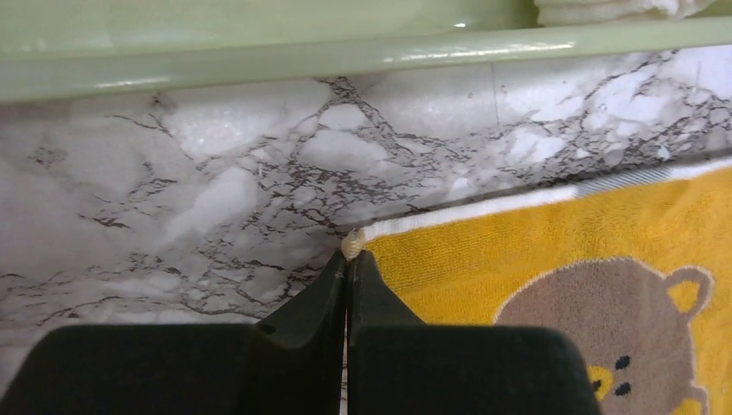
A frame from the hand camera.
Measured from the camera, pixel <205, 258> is 15 cm away.
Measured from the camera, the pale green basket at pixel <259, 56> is 13 cm away.
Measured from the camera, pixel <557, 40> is 14 cm away.
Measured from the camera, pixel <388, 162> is 16 cm away.
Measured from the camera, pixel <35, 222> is 13 cm away.
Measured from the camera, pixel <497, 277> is 18 cm away.
